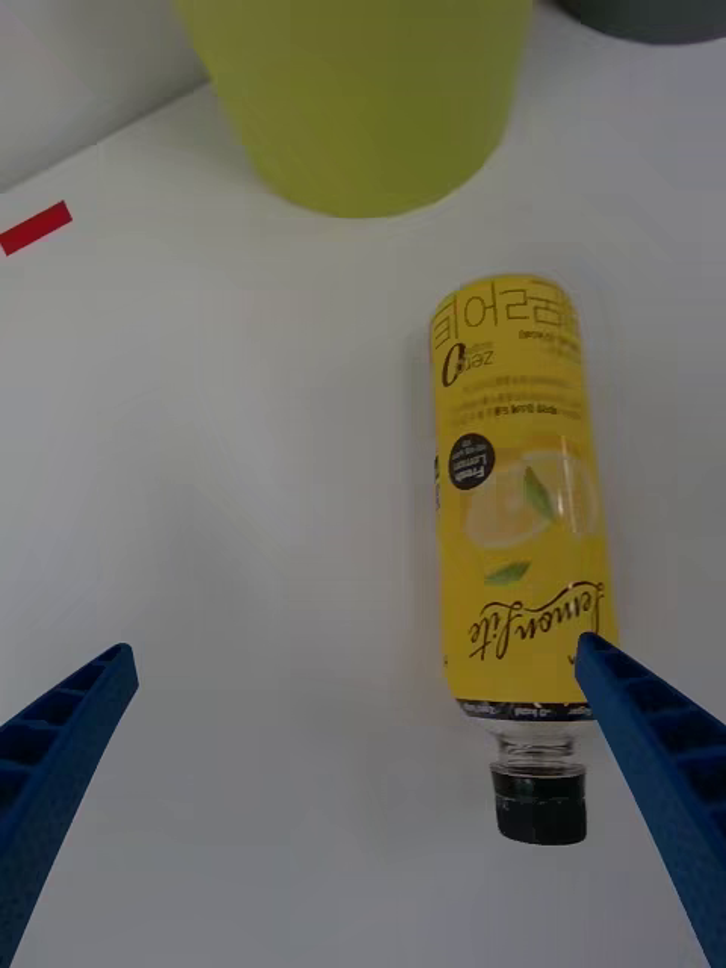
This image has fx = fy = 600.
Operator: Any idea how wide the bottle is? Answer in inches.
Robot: 2.3 inches
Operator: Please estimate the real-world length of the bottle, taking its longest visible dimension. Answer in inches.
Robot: 8.1 inches
